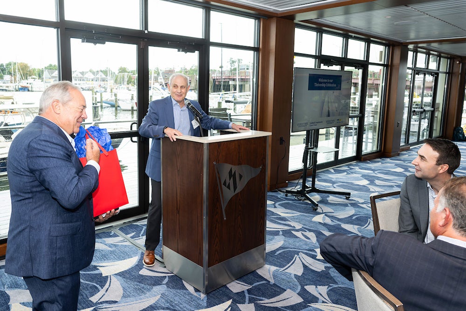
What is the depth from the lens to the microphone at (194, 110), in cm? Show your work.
Edge pixels: (185, 99), (200, 118)
Real size across the view ≈ 20.8 cm
Apparent size = √((200 - 185)² + (118 - 99)²) = 24 px
Focal length ≈ 370 px
Depth = focal length · real size / apparent size = 370 · 20.8 / 24 = 320.7 cm
